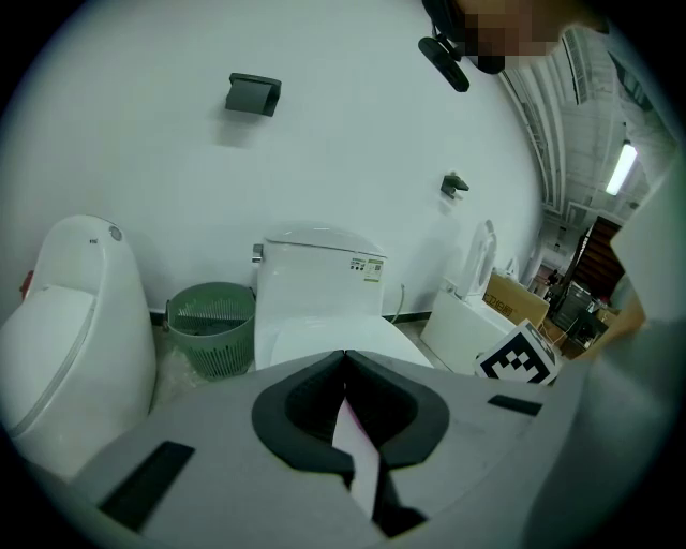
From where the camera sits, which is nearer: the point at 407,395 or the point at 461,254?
the point at 407,395

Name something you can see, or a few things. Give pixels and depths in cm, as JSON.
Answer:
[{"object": "toilet", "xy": [323, 312], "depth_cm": 47.3}, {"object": "green basket", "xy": [211, 323], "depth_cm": 64.4}]

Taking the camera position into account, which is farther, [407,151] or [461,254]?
[461,254]

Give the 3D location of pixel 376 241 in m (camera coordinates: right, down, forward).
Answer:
(0.180, -0.168, 0.878)

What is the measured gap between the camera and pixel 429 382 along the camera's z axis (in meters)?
0.063

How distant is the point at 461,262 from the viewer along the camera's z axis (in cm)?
132.8

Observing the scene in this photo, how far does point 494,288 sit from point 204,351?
2067 millimetres

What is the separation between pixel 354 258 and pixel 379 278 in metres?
0.113

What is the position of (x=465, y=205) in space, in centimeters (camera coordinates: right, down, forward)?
(94.9, -52.3, 104.6)

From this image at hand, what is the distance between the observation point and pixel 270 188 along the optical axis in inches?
22.58

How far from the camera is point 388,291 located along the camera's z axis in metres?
1.084

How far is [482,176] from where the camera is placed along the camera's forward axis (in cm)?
99.4

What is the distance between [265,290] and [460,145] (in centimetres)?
140.2

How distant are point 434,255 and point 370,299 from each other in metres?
0.867

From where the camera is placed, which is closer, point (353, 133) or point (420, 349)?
point (353, 133)

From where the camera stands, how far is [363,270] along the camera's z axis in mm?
497

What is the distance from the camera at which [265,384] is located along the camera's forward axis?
6.2cm

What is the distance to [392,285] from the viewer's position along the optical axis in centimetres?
108.0
